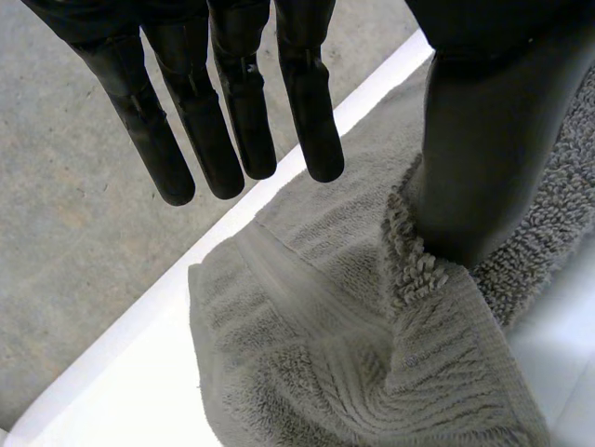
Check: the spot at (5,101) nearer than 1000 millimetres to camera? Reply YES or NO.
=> YES
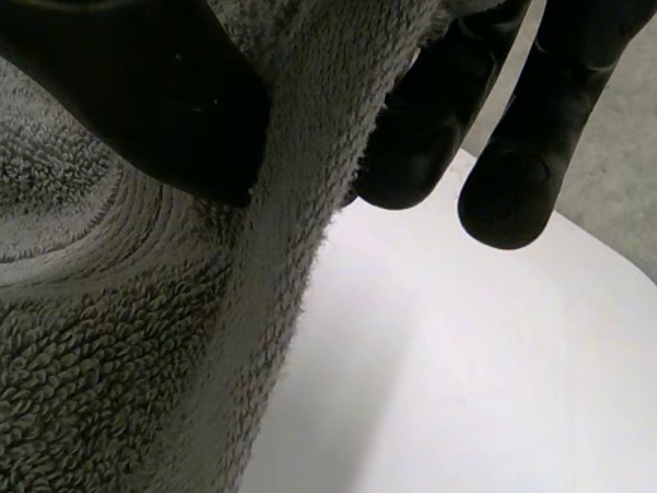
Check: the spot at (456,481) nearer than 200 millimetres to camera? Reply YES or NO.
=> NO
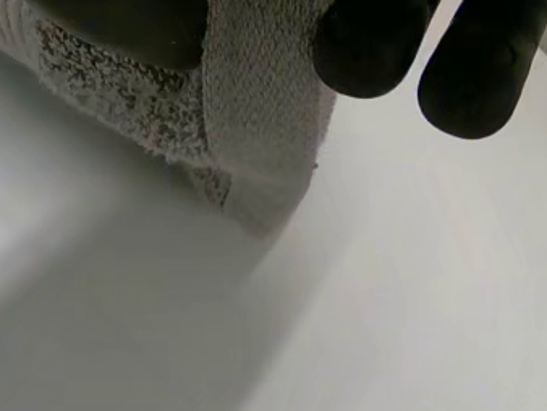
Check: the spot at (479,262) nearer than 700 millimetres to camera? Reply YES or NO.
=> YES
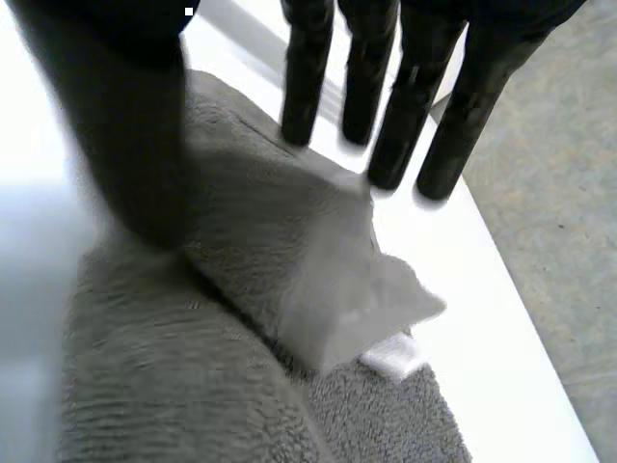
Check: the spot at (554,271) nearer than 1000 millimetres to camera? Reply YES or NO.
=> YES
